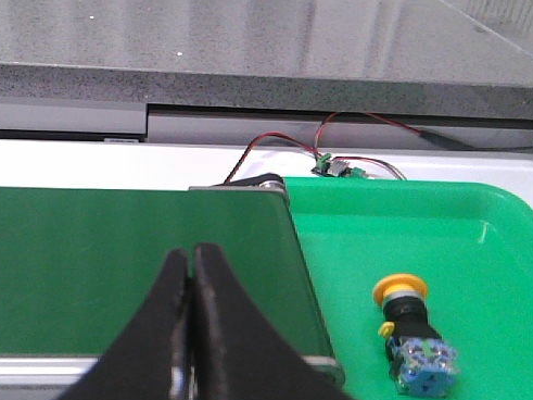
Is the gap between the fingertips and the button smaller than 7 in?
(A) Yes
(B) No

B

